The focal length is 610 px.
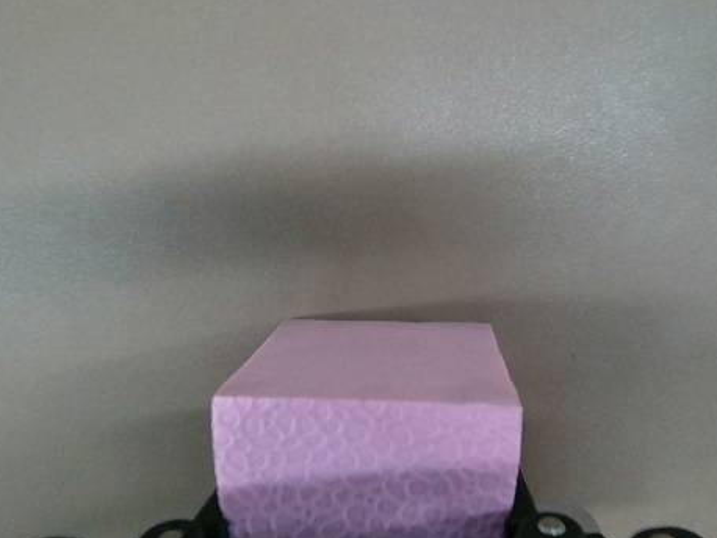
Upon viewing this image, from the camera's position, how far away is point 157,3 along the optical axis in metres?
0.17

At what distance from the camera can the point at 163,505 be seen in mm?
190

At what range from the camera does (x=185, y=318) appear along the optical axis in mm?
179

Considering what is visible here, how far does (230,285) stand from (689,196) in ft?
0.42

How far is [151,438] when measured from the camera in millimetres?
187

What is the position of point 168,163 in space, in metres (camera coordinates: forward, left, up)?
(0.172, 0.052, 0.029)

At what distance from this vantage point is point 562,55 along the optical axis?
0.15 meters

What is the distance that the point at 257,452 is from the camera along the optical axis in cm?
12.2

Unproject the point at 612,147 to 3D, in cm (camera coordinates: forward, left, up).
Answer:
(15.3, -6.7, 3.2)

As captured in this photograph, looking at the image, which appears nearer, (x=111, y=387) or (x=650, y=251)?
(x=650, y=251)

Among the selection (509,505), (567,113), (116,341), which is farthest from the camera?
(116,341)

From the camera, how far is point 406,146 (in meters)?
0.16

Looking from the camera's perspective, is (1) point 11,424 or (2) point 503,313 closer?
(2) point 503,313

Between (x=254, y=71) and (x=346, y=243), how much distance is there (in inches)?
2.07

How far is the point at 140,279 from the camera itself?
7.05 inches

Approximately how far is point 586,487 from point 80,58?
0.609ft

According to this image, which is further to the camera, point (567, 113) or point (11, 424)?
point (11, 424)

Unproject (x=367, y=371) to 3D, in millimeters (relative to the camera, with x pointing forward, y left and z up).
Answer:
(134, -2, -22)

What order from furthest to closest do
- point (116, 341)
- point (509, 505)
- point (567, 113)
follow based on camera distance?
point (116, 341)
point (567, 113)
point (509, 505)

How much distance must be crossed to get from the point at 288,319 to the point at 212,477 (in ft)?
0.18

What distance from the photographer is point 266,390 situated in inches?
4.87

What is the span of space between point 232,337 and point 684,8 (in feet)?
0.49

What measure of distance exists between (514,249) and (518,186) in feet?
0.06
